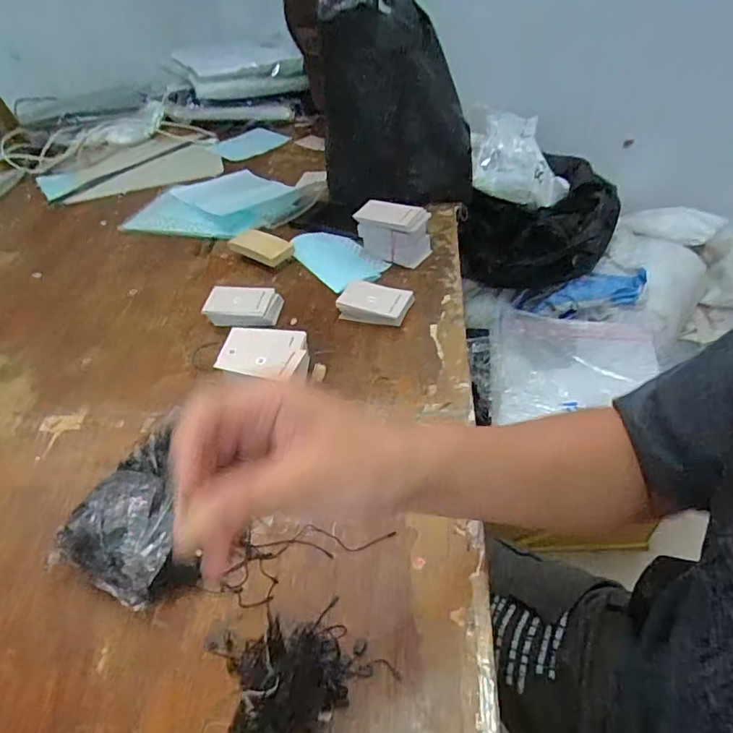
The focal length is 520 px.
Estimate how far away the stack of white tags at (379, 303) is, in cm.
65.4
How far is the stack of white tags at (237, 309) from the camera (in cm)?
66.8
